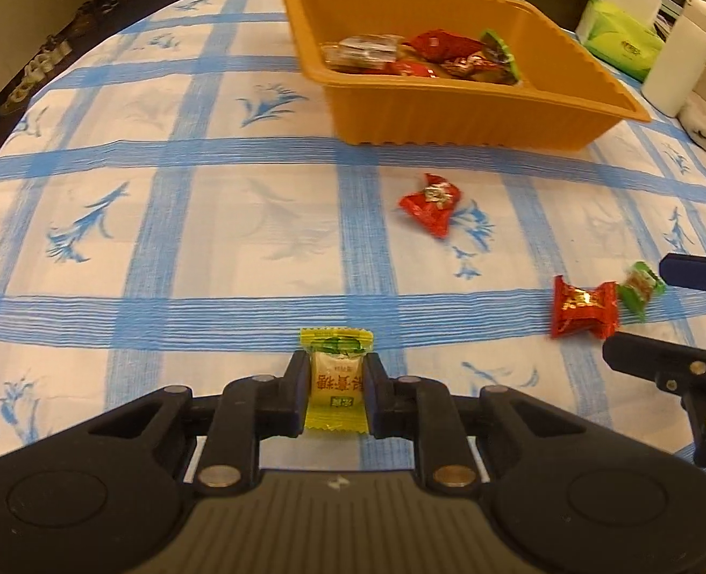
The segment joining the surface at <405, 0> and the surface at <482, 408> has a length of 37.5 centimeters.
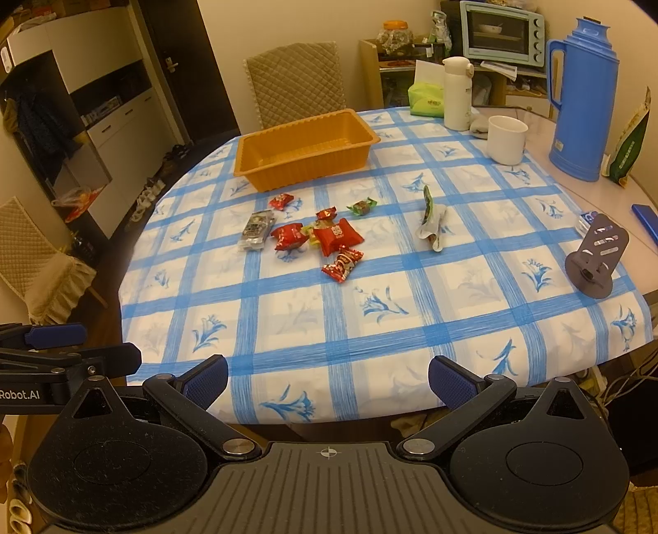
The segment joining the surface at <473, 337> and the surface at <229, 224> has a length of 43.9 centimeters.
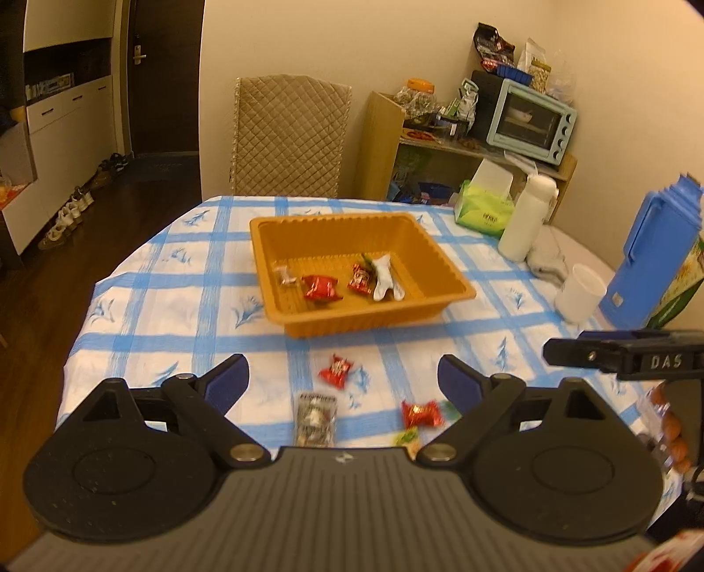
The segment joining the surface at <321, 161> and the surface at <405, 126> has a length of 37.1 centimeters.
